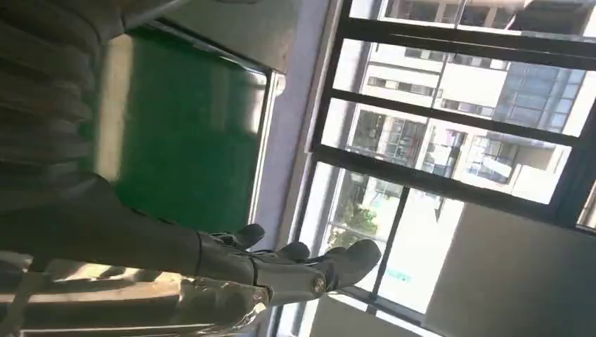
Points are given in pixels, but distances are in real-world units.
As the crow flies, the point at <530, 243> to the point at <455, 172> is 0.71 m.
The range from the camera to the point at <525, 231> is 2.15 m.
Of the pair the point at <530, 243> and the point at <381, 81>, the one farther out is the point at <381, 81>.
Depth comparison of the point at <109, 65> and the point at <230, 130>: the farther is the point at <230, 130>.
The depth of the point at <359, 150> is 2.82 m.
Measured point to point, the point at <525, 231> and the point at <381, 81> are 1.59 m apart.
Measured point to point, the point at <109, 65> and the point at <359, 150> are 2.54 m apart.
